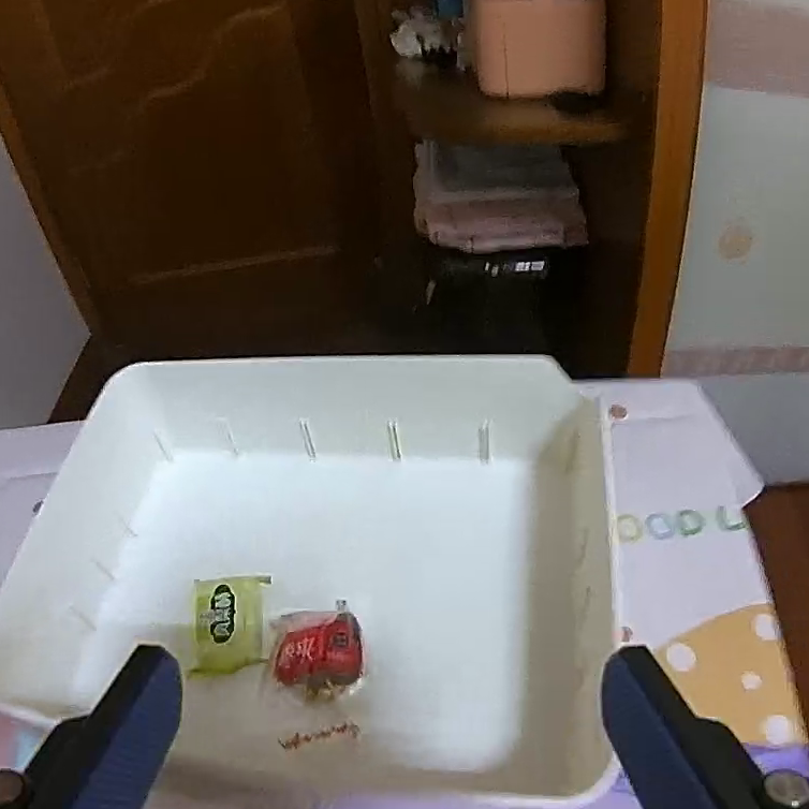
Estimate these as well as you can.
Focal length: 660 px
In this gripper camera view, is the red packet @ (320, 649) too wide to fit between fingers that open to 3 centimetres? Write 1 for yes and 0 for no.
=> 1
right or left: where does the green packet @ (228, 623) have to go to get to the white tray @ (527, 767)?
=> Right.
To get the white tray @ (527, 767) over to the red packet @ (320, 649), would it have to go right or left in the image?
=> Left.
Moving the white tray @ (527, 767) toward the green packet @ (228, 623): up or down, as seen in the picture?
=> Up.
